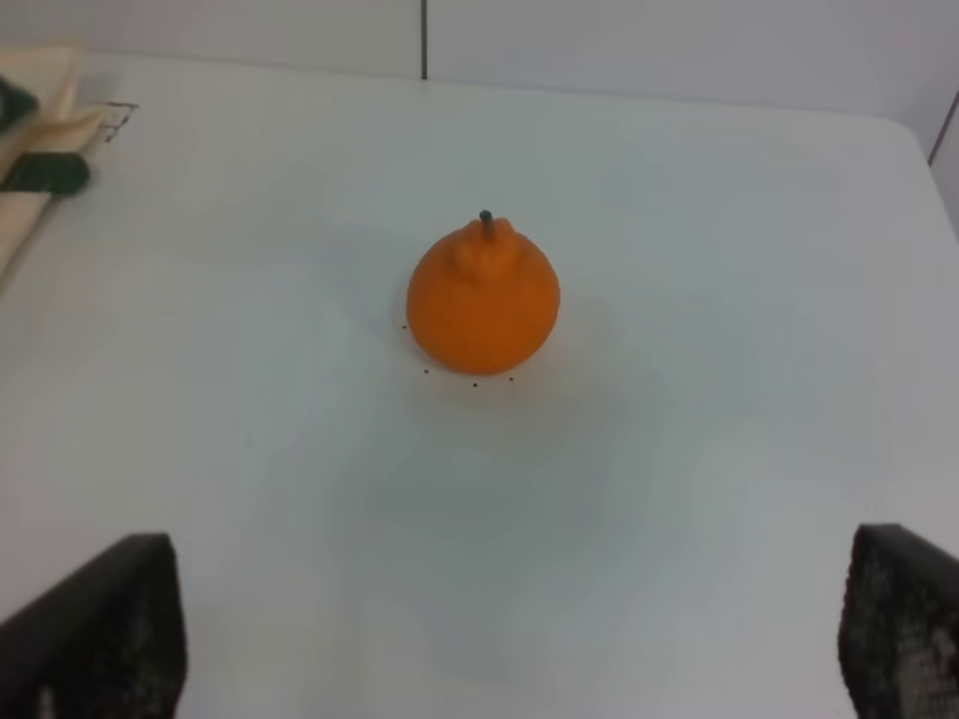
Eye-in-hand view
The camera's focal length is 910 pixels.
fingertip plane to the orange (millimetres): 333
